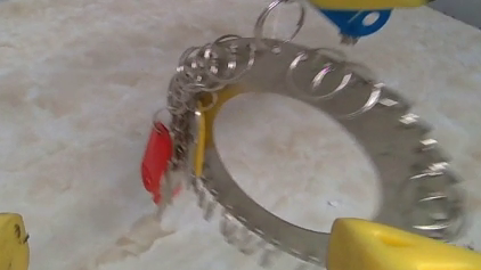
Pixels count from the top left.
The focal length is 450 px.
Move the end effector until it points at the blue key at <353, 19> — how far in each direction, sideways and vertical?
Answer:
68 mm to the right, 14 mm up.
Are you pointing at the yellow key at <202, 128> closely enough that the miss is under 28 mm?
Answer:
No.
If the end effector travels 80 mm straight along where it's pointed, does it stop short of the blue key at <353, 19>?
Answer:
Yes.
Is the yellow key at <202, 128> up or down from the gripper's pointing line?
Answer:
Down.
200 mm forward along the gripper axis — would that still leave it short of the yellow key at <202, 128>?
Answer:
No.
